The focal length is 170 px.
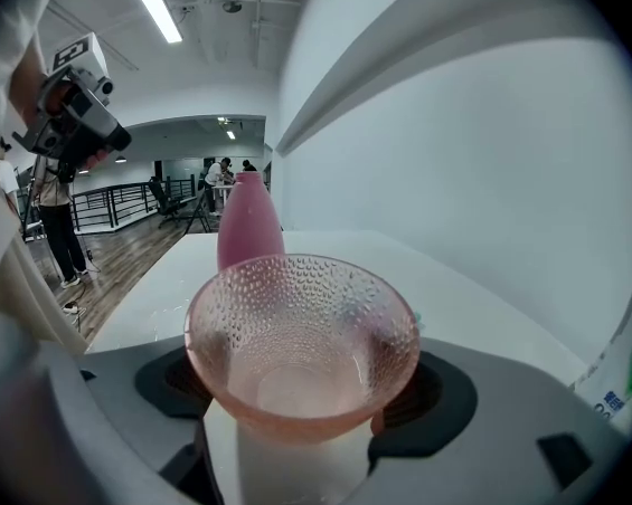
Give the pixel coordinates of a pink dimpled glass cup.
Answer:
(300, 324)

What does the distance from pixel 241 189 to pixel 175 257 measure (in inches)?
9.48

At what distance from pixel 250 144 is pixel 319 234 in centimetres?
494.3

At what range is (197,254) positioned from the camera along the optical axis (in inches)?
11.37

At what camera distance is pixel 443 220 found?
15.76 inches

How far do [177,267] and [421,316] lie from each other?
375 mm

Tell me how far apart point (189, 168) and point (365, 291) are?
5.505 meters

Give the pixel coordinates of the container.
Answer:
(248, 226)

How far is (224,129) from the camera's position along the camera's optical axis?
138.02 inches

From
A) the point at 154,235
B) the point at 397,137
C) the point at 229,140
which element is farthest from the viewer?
the point at 229,140

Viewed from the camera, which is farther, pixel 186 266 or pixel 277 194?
pixel 277 194

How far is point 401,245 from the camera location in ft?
1.536

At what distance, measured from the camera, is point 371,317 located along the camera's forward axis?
0.313ft

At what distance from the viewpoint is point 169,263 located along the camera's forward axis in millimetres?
243

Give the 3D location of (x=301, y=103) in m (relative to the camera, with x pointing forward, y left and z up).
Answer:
(1.042, 0.082, 1.139)

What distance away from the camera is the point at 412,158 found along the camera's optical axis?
0.471m

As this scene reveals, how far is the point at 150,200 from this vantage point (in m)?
3.077

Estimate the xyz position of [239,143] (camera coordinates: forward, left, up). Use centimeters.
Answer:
(388.2, 202.3, 301.2)

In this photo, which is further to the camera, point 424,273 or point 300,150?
point 300,150
